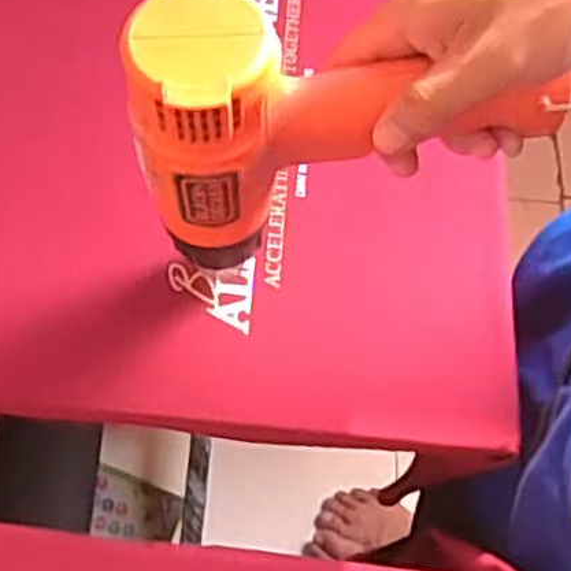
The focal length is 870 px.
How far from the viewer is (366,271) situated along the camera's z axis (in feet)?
1.819

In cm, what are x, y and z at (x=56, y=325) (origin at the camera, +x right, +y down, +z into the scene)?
(-13.9, 2.3, 52.4)

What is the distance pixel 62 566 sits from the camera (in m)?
0.481

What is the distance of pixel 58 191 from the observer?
0.561 m

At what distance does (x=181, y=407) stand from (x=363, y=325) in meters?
0.122

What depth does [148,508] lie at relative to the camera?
4.566 ft

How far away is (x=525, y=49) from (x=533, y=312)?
0.297 m

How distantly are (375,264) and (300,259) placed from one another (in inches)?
1.87

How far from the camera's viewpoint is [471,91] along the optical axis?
338mm

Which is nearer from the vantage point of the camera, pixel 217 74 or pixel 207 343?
pixel 217 74

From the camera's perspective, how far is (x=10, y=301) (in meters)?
0.526

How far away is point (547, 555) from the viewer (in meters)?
0.494

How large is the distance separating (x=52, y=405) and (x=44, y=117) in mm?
200

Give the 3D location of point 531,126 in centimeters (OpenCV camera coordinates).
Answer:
(10.5, -6.8, 37.3)

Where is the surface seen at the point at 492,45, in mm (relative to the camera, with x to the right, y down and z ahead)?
(79, -92, 328)

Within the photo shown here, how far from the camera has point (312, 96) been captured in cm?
36.5

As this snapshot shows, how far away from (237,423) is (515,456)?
0.159 meters

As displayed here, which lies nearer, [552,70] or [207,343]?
[552,70]

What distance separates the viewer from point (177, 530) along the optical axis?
4.296 ft

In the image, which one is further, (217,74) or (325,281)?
(325,281)

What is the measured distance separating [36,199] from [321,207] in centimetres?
18.6
